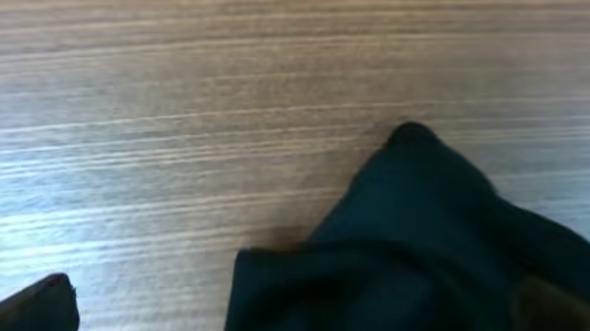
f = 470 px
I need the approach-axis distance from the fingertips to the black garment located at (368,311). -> 61 mm
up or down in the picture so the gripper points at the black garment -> Down
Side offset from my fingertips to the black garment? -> Right by 29 mm
